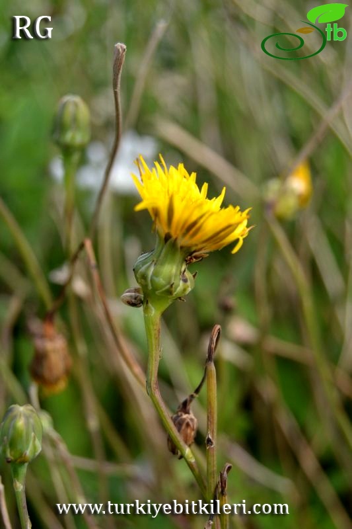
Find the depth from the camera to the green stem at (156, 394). Depth: 17.1 centimetres.
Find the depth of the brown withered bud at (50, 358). Depth: 25.0 centimetres.
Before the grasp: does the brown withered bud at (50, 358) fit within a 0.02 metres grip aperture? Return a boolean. True
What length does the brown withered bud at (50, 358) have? Approximately 1.7 centimetres.
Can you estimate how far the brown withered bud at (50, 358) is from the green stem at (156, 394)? I'd say 8.4 centimetres.
